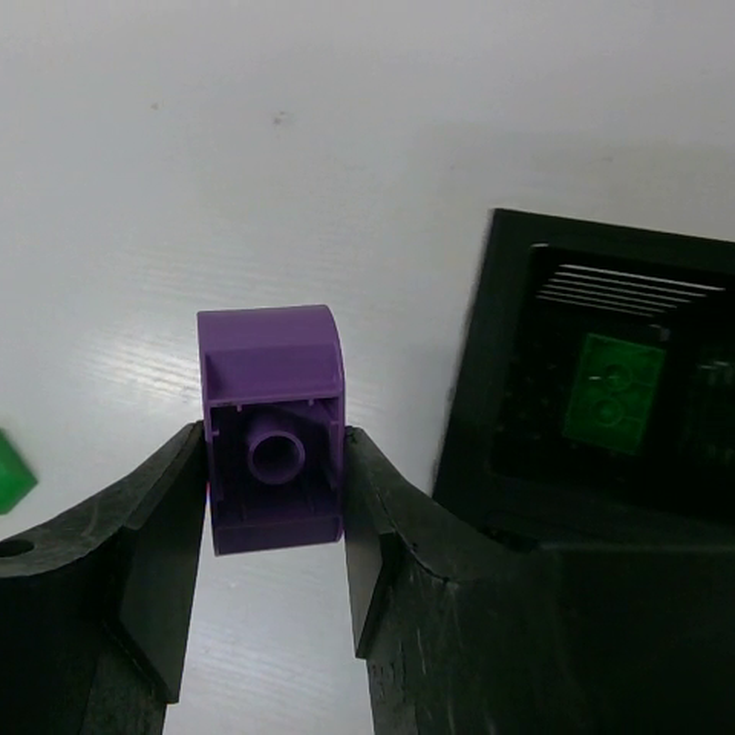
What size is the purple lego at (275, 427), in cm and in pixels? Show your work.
Actual span ≈ 5.9 cm
Edge pixels: (268, 309), (283, 545)
Span in the image = √((283 − 268)² + (545 − 309)²) = 236 px
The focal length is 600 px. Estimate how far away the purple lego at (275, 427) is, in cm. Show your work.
Distance from the camera = focal length × actual span / span in the image = 600 × 5.9 / 236 = 15.0 cm
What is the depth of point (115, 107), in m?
0.38
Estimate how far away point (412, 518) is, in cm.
8.8
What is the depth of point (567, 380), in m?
0.28
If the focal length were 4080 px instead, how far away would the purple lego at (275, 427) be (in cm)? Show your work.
Distance from the camera = focal length × actual span / span in the image = 4080 × 5.9 / 236 = 102.0 cm
